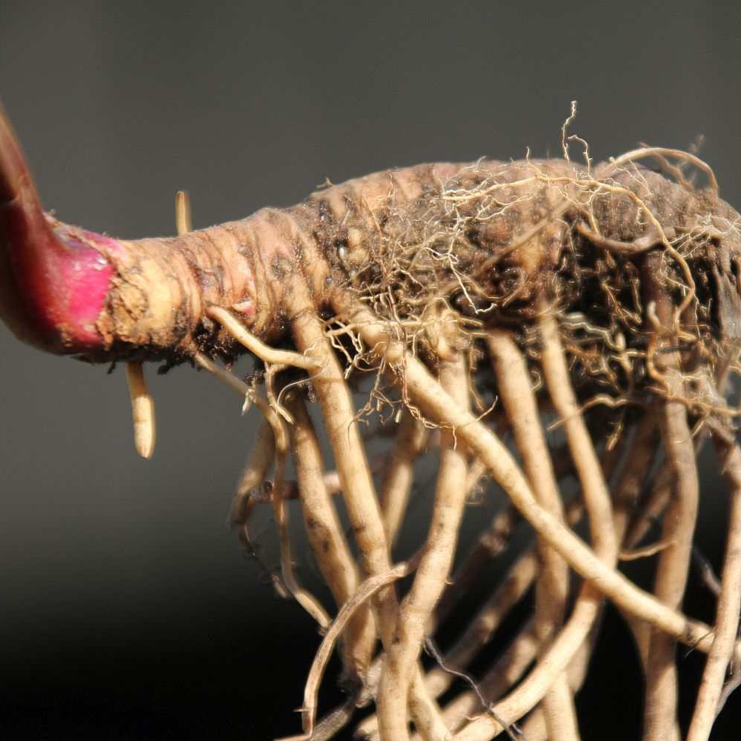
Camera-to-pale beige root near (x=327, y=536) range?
0.123 metres
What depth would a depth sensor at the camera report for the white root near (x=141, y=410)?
0.115 metres
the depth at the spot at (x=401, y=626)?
0.117 metres
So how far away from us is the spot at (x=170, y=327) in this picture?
0.114 metres
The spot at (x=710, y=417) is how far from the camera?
0.130 metres
